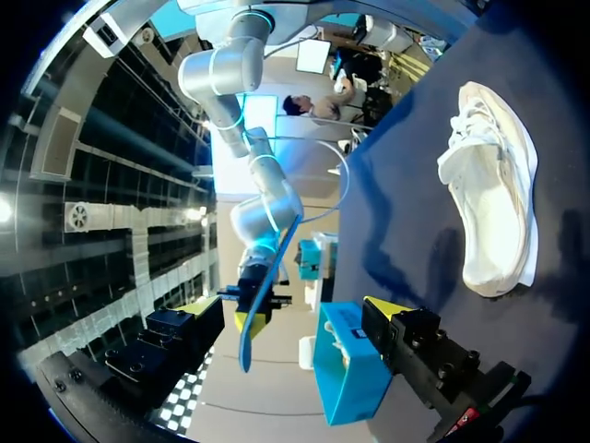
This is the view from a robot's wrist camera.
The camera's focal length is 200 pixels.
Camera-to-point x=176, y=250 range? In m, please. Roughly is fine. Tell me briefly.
The picture puts point x=176, y=250 at a depth of 5.3 meters.
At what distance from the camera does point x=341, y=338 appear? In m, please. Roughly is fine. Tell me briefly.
Along the camera's viewing axis, point x=341, y=338 is 0.4 meters out.
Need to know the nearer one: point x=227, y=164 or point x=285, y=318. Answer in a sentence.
Between point x=227, y=164 and point x=285, y=318, the lens is nearest to point x=227, y=164.
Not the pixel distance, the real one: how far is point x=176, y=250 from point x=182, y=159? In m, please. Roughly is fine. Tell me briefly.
Between point x=176, y=250 and point x=182, y=159, the distance is 2.9 meters.
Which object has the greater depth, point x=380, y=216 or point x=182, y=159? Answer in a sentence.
Measured from the camera, the farther of point x=380, y=216 and point x=182, y=159 is point x=182, y=159.
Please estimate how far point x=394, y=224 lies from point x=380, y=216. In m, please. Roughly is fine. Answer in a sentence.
Taking depth into account, point x=394, y=224 and point x=380, y=216 are 0.1 meters apart.
